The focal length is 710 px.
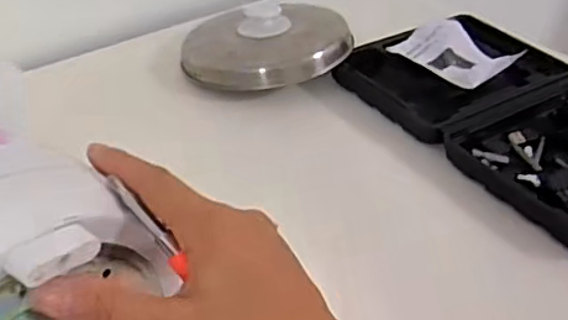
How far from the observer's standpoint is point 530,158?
649mm

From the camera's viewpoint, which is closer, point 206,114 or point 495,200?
point 495,200

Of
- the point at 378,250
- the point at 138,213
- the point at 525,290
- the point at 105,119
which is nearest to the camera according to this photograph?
the point at 138,213

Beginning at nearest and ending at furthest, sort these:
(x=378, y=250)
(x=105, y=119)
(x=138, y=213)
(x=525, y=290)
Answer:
(x=138, y=213) → (x=525, y=290) → (x=378, y=250) → (x=105, y=119)

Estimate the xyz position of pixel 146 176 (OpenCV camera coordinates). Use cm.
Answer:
(-6.4, 0.7, 33.1)

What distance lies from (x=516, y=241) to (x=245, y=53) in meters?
0.325

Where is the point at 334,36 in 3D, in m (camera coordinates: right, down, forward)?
(0.054, -0.134, 0.768)

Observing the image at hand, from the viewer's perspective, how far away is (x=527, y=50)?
0.785 meters

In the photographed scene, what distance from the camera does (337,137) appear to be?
70.7 cm

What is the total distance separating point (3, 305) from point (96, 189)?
0.063 meters

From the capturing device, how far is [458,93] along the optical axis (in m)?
0.732

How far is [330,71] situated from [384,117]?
0.317ft

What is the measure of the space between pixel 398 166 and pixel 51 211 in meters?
0.420

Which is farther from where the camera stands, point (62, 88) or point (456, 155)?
point (62, 88)

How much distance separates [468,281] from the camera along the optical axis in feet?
2.041

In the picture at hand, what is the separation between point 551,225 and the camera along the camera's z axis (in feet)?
1.898

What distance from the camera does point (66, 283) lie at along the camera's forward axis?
291 mm

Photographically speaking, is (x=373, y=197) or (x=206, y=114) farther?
(x=206, y=114)

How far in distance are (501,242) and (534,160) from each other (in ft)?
0.321

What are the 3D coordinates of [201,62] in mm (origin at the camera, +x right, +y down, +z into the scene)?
(-88, -105, 760)

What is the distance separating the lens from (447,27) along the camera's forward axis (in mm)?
789

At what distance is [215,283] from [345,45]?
0.529 metres

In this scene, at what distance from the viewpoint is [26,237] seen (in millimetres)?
282
